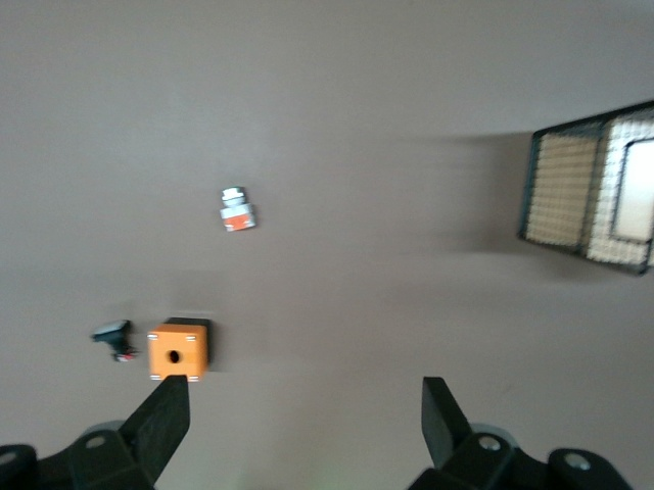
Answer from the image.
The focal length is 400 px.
[INFO] camera depth of the spot at column 377, row 309: 621 mm
[INFO] the spot at column 359, row 308 distance from the spot at column 56, row 430: 568 mm
[INFO] the spot at column 435, row 293–the spot at column 530, row 369 distance: 199 mm
[INFO] distance camera to the spot at column 435, row 293: 613 mm
[INFO] viewer distance to the spot at column 360, row 30: 552 mm
[INFO] the spot at column 32, row 243 depth value: 626 mm
[INFO] the spot at column 359, row 308 distance from lens: 622 mm
